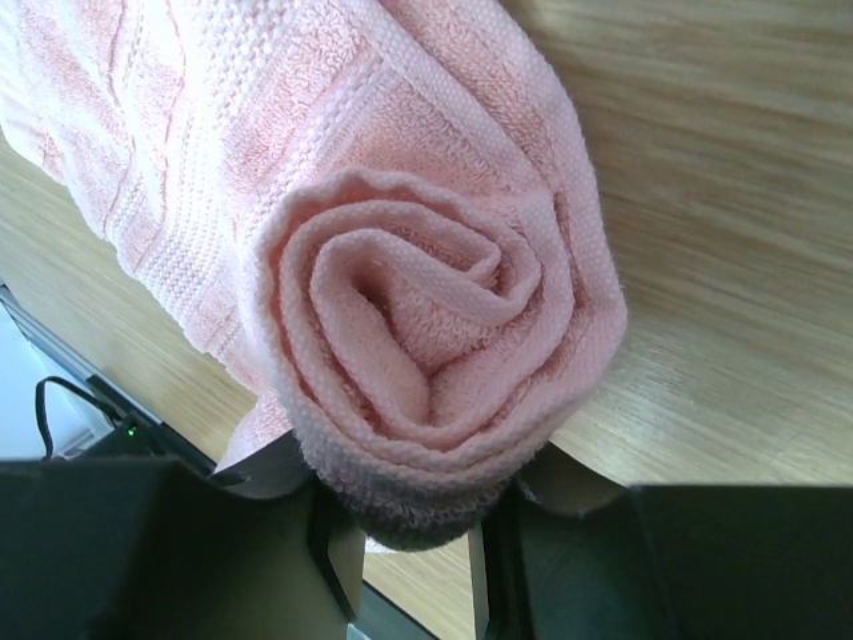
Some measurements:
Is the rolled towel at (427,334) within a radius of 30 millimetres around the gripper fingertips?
No
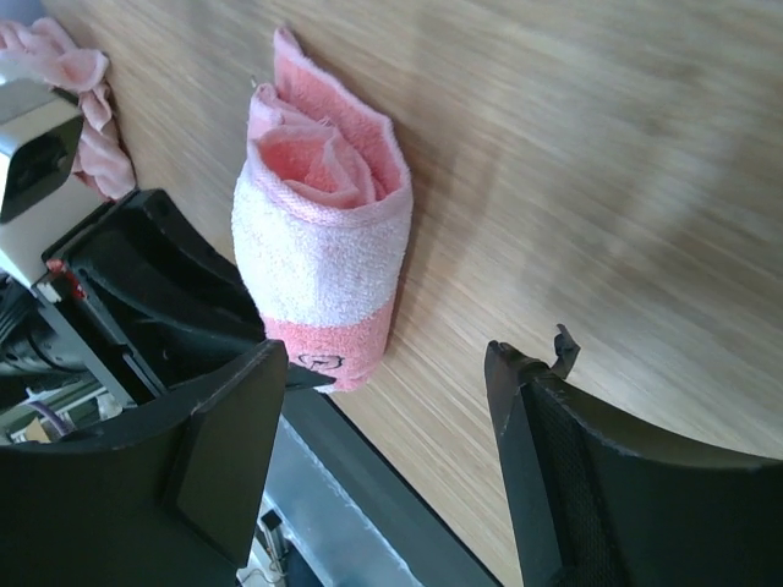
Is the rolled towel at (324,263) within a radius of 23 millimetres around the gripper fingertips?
No
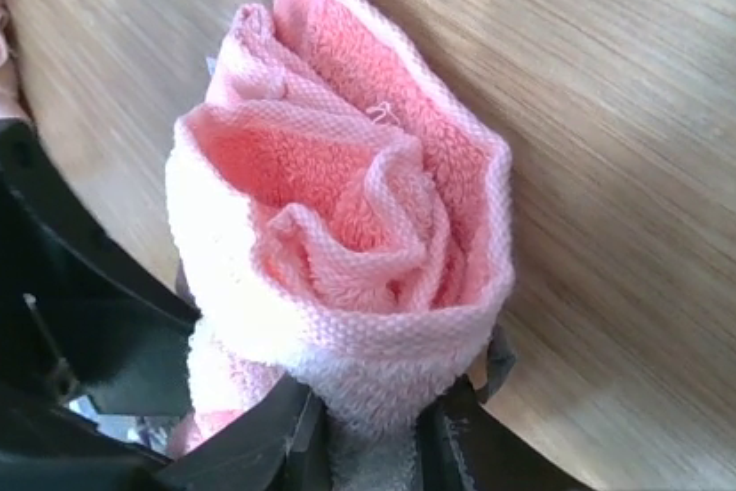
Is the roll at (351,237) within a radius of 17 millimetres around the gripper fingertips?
No
